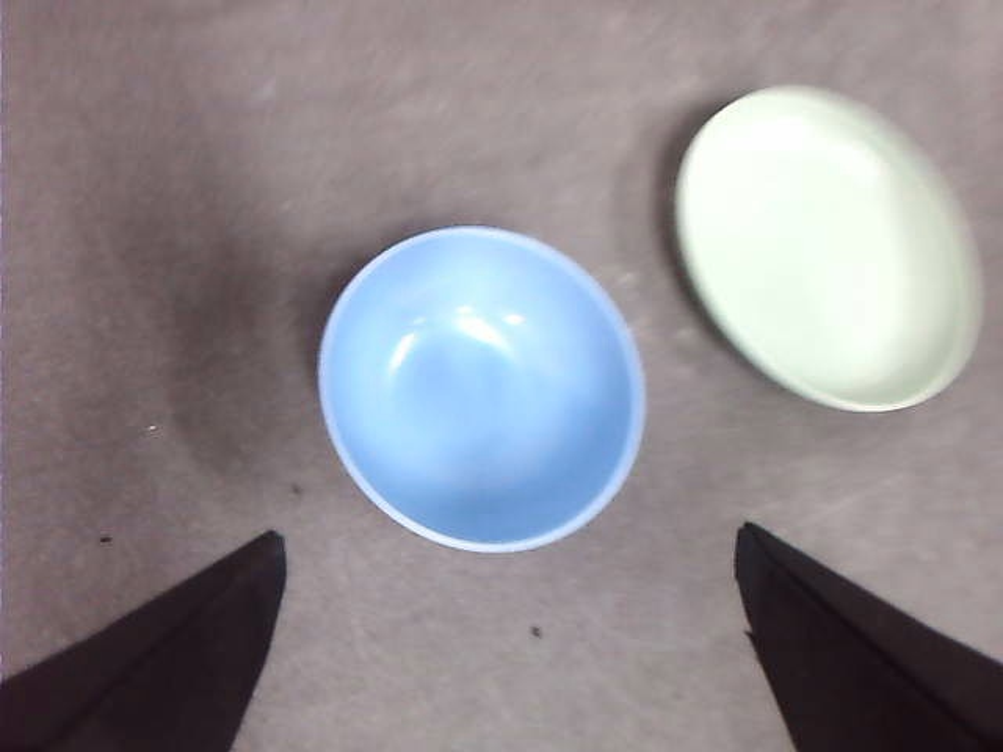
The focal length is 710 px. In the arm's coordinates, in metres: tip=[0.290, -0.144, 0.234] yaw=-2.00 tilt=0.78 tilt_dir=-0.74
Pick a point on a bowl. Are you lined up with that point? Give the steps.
Bowl: pixel (481, 390)
Spot straight below the gripper: (378, 616)
Gap right in the picture ~ 0.041 m
Gap up in the picture ~ 0.101 m
Picture right, in the arm's axes = (cos(yaw), sin(yaw)) = (cos(-2.00), sin(-2.00)) = (-0.416, -0.909)
Picture up, in the arm's axes = (-sin(yaw), cos(yaw)) = (0.909, -0.416)
Move = gap right * picture right + gap up * picture up = 0.041 * (-0.416, -0.909) + 0.101 * (0.909, -0.416) = (0.075, -0.079) m
Target = tip + move = (0.290, -0.144) + (0.075, -0.079) = (0.365, -0.223) m
Distance to move = sqrt(0.075**2 + (-0.079)**2) = 0.109 m
Lined up (within 0.02 m)? 0.109 >= 0.02, so no
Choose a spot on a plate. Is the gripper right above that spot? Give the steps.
Plate: pixel (829, 248)
Spot straight below the gripper: (378, 616)
Gap right in the picture ~ 0.258 m
Gap up in the picture ~ 0.215 m
Picture right, in the arm's axes = (cos(yaw), sin(yaw)) = (cos(-2.00), sin(-2.00)) = (-0.416, -0.909)
Picture up, in the arm's axes = (-sin(yaw), cos(yaw)) = (0.909, -0.416)
Move = gap right * picture right + gap up * picture up = 0.258 * (-0.416, -0.909) + 0.215 * (0.909, -0.416) = (0.088, -0.324) m
Target = tip + move = (0.290, -0.144) + (0.088, -0.324) = (0.378, -0.468) m
Distance to move = sqrt(0.088**2 + (-0.324)**2) = 0.336 m
Lined up (within 0.02 m)? 0.336 >= 0.02, so no
